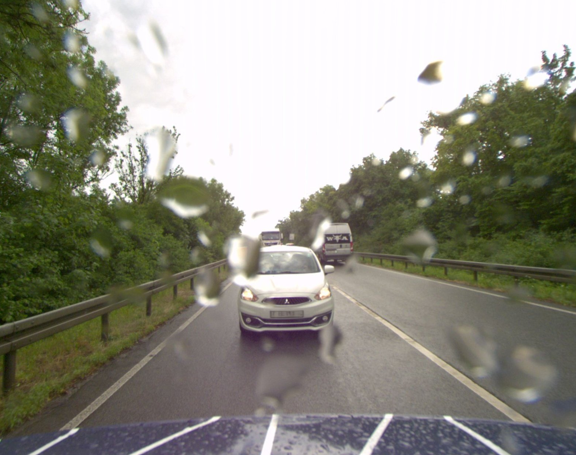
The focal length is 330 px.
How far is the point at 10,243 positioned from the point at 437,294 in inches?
440

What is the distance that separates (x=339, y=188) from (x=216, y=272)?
32261mm

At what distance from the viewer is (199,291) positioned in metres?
11.3

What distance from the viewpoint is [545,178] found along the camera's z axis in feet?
44.4

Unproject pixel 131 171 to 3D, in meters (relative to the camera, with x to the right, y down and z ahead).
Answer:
(-10.74, -3.74, 22.74)

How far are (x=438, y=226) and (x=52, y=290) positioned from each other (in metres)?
19.4

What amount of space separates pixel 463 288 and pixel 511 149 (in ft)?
34.7

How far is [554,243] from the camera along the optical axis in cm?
1229

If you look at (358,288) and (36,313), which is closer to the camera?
(36,313)

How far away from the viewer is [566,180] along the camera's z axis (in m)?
13.2

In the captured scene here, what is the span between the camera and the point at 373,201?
35768mm

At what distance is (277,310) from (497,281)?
420 inches

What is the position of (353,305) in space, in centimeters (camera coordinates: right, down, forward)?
(168, 205, 875)

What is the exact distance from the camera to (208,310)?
8559 mm

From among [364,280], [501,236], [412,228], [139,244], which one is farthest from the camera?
[412,228]

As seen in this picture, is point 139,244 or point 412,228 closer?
point 139,244

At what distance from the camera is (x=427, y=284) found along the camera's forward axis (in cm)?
1265

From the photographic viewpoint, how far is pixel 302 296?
18.8 ft

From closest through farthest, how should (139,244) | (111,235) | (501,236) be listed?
(111,235) → (139,244) → (501,236)

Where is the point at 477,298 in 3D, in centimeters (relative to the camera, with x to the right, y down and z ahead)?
(521, 199, 937)

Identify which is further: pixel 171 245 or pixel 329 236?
pixel 329 236

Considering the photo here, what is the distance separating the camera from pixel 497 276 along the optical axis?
1047cm

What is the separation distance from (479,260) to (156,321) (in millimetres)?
13822
